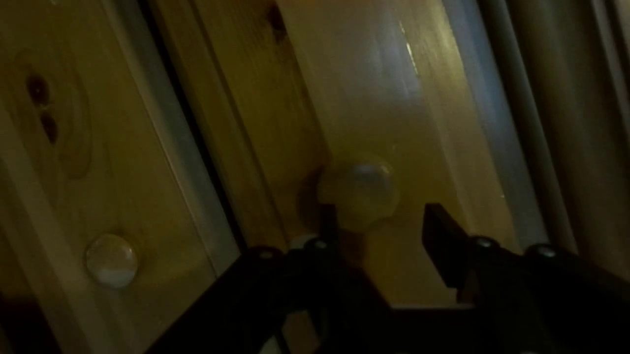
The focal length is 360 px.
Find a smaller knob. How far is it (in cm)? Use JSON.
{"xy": [111, 260], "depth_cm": 28.2}
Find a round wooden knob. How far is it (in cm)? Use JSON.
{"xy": [361, 189], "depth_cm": 17.7}
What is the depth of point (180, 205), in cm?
28.3
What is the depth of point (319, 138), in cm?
18.6
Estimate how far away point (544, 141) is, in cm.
23.5
